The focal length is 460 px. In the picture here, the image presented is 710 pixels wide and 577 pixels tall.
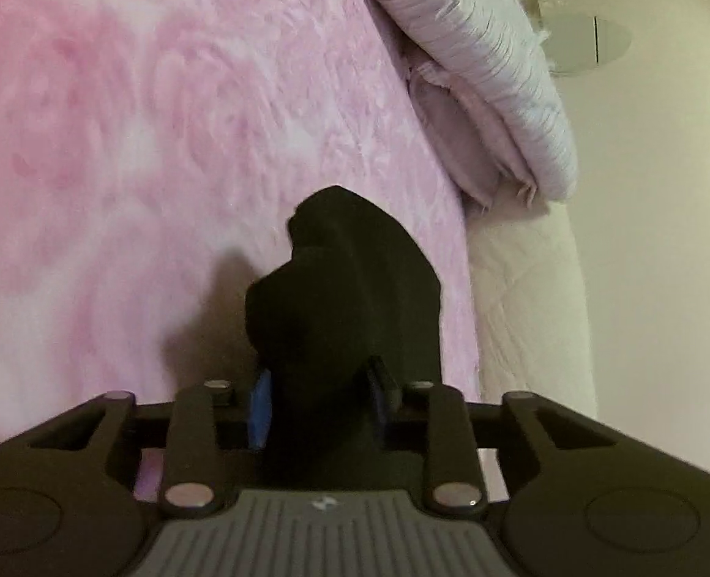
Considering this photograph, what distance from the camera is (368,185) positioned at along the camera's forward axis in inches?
17.43

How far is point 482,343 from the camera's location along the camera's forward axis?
0.917 m

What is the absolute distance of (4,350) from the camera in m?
0.094

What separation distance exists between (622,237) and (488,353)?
0.568 m

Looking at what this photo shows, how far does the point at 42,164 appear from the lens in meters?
0.111

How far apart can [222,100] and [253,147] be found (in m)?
0.035

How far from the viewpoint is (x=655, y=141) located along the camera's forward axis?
1.194 meters

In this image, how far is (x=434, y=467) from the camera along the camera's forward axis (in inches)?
2.83

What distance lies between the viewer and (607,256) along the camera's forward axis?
1.078 metres

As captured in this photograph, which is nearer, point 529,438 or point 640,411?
point 529,438

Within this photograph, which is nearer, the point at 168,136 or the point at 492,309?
the point at 168,136

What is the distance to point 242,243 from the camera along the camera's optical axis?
0.219 meters

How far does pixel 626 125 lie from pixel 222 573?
64.45 inches

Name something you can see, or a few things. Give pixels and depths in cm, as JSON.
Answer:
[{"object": "ribbed lilac quilt", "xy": [455, 24], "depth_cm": 61.0}, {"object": "pink rose-patterned blanket", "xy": [87, 108], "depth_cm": 12.9}]

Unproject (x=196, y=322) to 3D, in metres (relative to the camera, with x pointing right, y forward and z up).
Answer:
(-0.065, 0.177, -0.014)

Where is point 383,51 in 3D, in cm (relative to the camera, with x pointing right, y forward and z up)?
(4.6, 59.9, 34.6)

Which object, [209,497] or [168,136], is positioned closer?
[209,497]

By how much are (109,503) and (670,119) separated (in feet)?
5.675
